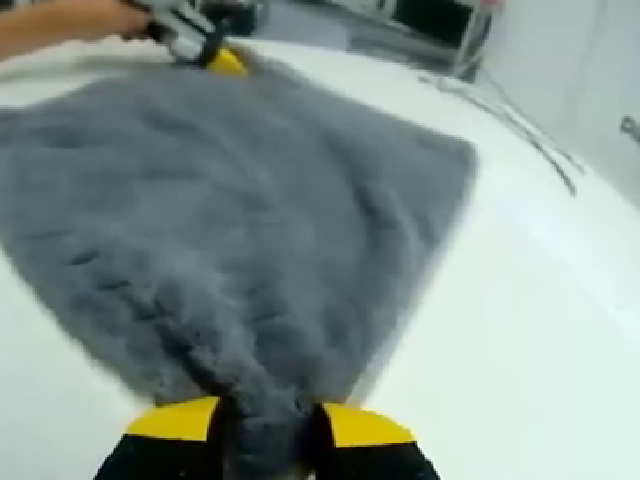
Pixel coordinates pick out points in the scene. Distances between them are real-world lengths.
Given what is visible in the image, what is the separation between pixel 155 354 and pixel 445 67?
2.805 meters

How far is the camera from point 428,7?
2939 millimetres

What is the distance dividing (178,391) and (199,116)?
0.637ft

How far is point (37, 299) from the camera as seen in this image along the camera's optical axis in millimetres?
119

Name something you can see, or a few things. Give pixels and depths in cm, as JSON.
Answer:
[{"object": "towel", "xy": [201, 217], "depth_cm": 17.2}]

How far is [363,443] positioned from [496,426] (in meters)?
0.095

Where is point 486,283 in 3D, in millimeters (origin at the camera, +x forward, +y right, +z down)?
(222, 107, 28)

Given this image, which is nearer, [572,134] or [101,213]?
[101,213]

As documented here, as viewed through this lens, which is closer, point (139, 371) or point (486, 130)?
point (139, 371)

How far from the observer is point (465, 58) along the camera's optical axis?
2355 millimetres

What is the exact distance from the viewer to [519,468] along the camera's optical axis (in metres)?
0.126

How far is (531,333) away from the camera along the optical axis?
0.197m

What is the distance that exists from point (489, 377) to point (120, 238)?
0.185 metres

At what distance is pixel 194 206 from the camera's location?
17.7 centimetres

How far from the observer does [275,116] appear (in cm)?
27.0

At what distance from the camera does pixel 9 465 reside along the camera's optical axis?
71 millimetres

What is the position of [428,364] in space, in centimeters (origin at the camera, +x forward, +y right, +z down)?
(16.0, 5.1, 5.6)

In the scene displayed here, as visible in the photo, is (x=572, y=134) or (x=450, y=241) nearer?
(x=450, y=241)
